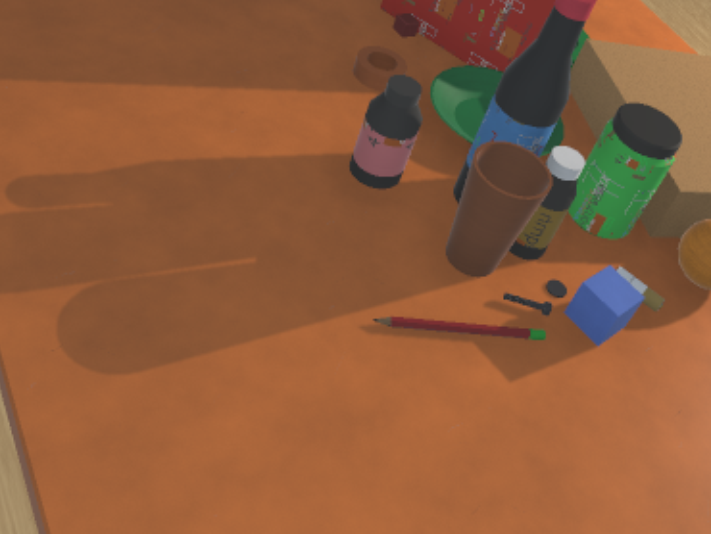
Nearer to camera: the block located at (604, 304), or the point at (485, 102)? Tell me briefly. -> The block located at (604, 304) is closer to the camera.
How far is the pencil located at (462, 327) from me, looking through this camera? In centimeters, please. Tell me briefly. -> Estimated at 68.0 cm.
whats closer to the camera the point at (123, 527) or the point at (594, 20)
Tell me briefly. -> That's the point at (123, 527).
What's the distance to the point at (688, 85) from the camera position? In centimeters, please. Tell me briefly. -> Roughly 91.8 cm from the viewpoint.
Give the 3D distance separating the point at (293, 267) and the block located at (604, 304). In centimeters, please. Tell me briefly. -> ~25.2 cm
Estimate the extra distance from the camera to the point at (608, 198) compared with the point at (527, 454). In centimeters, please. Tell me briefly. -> It's 13.8 cm farther away.
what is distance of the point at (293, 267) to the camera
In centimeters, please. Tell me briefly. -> About 69.1 cm from the camera.
